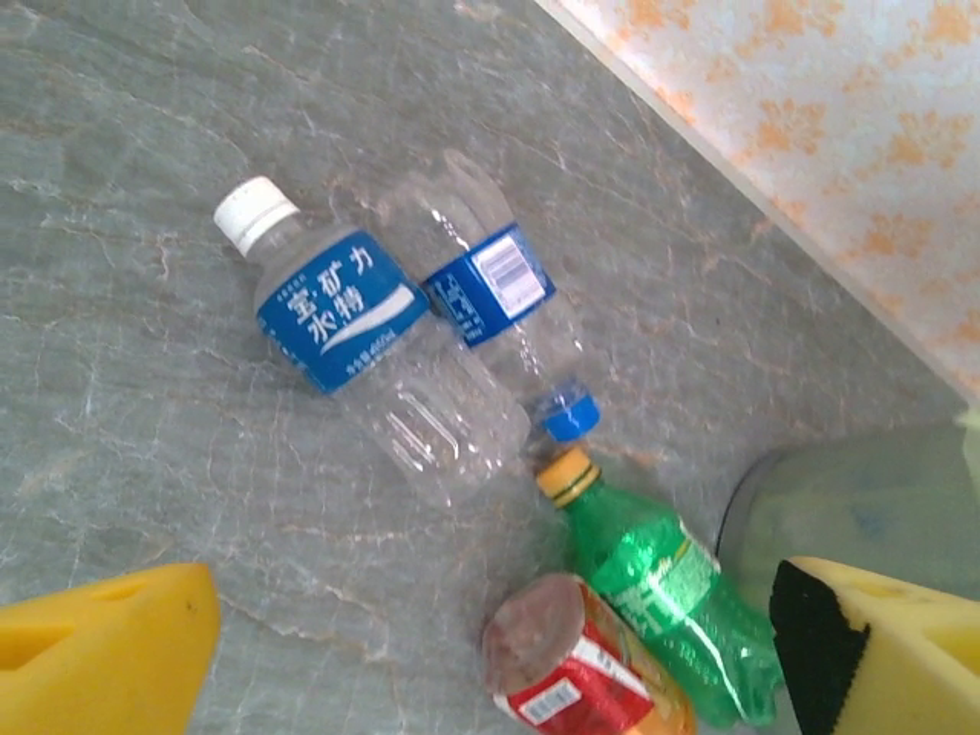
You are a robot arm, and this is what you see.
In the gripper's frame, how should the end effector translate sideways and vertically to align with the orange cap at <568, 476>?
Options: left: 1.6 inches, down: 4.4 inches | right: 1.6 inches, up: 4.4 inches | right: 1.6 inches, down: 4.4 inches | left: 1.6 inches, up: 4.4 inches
right: 1.6 inches, down: 4.4 inches
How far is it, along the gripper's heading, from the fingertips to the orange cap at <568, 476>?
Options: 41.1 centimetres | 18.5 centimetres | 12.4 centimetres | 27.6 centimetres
18.5 centimetres
